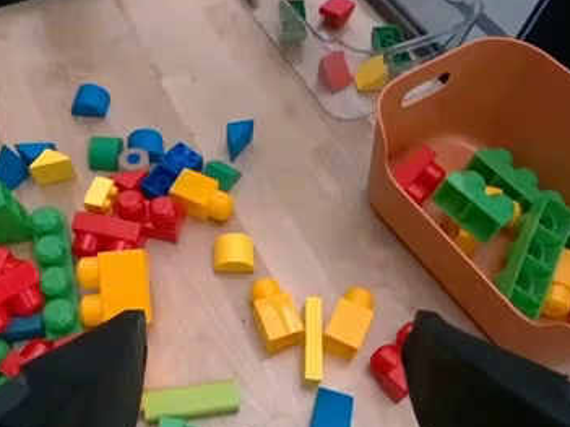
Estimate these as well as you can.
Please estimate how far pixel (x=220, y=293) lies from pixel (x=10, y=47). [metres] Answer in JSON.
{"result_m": 0.415}
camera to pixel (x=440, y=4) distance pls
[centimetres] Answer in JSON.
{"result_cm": 67.5}
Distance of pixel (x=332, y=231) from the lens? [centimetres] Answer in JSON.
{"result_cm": 52.2}
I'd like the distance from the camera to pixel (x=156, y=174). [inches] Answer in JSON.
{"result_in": 20.0}
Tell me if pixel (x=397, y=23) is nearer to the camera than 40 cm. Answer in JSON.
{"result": false}
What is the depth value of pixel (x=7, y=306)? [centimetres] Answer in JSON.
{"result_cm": 40.4}
